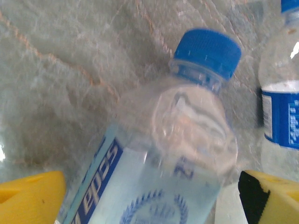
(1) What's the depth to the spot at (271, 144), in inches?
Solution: 7 inches, roughly.
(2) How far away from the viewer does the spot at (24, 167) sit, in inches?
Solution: Somewhere near 4 inches.
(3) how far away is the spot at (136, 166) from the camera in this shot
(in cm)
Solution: Estimated at 7 centimeters.
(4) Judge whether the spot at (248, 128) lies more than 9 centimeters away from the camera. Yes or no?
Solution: yes
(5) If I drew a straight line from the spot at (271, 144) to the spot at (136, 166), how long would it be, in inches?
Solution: Approximately 7 inches.
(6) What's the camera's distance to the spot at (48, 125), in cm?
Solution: The camera is 10 centimeters from the spot at (48, 125).
